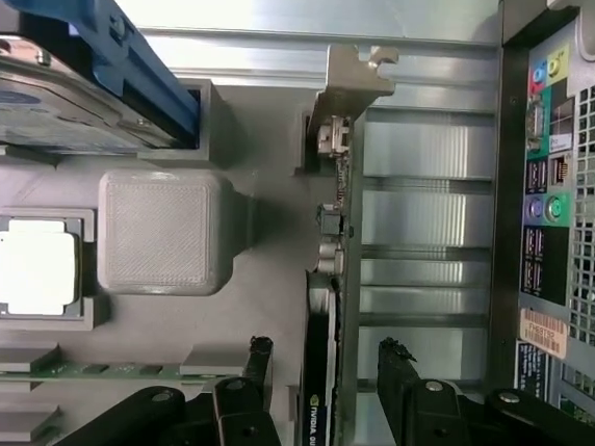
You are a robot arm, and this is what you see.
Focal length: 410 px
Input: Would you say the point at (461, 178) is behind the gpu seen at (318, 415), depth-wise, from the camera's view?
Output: Yes.
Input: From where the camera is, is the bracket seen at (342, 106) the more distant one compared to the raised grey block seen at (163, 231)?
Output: Yes.
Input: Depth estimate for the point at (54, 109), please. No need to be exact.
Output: ~13 centimeters.
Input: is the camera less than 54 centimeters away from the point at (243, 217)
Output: Yes.
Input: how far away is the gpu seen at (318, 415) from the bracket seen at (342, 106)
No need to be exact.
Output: ~12 centimeters.
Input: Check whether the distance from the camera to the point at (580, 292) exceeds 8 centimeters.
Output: Yes.
